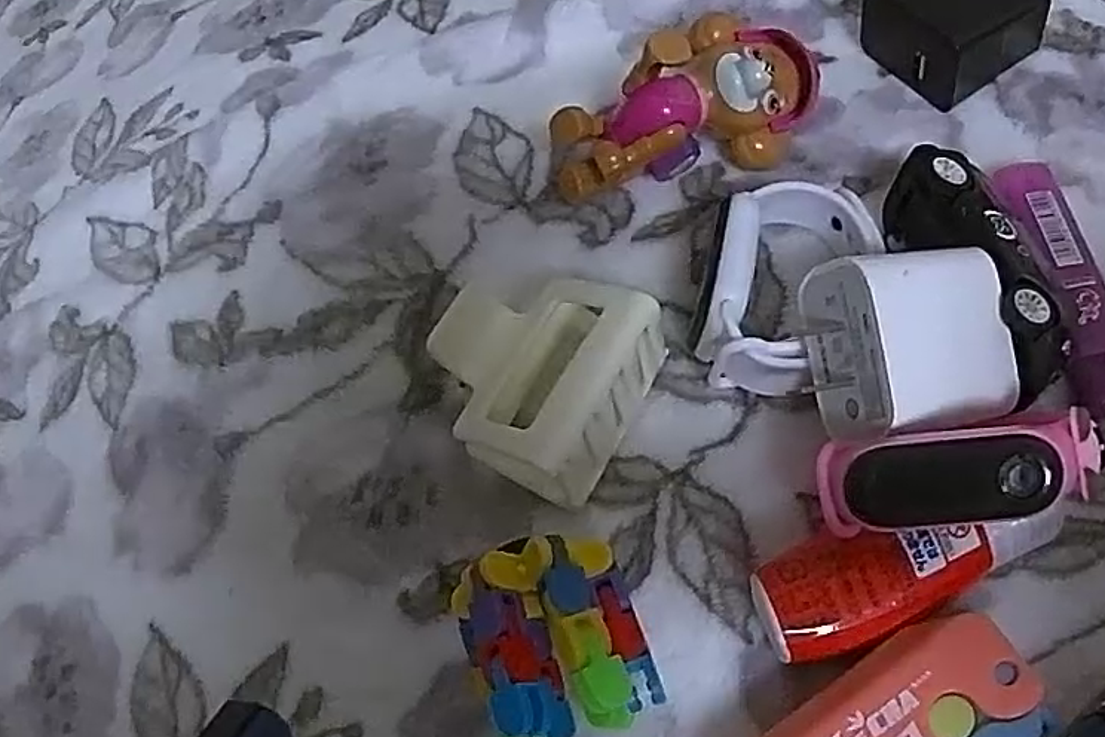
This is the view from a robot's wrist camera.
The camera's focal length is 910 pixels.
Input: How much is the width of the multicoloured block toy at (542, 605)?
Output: Approximately 36 mm.
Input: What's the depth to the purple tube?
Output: Approximately 216 mm.
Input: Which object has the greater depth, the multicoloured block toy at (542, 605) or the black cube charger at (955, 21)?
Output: The black cube charger.
